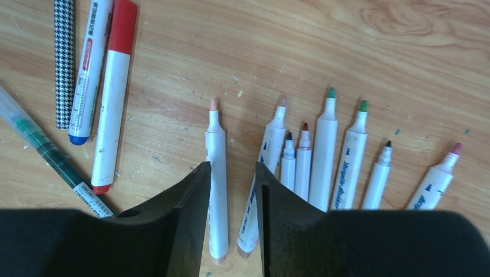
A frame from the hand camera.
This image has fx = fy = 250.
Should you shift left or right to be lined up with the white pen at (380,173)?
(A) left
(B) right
(B) right
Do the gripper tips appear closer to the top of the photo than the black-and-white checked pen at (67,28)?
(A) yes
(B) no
(B) no
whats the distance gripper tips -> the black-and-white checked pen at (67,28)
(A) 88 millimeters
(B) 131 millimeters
(B) 131 millimeters
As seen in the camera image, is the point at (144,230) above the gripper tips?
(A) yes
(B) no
(B) no
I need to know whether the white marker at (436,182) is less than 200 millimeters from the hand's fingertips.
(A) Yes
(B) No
(A) Yes
